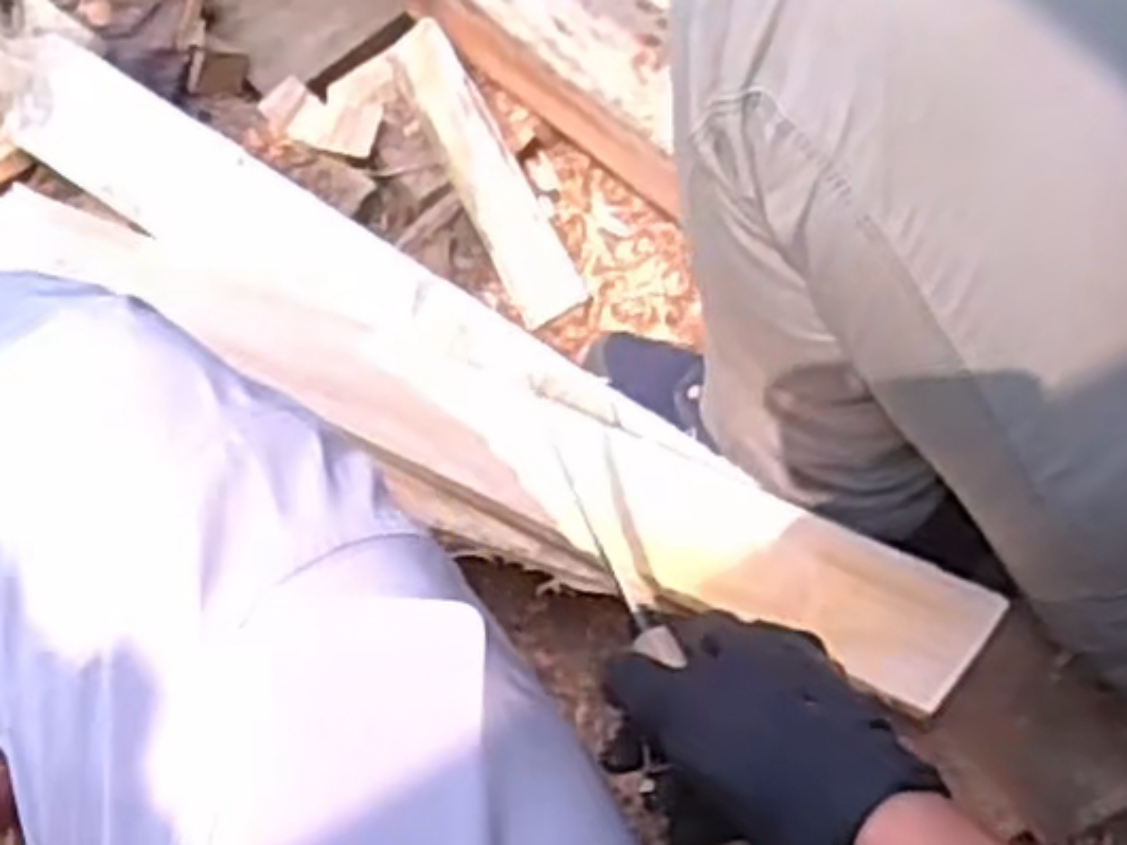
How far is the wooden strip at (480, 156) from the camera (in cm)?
99.3
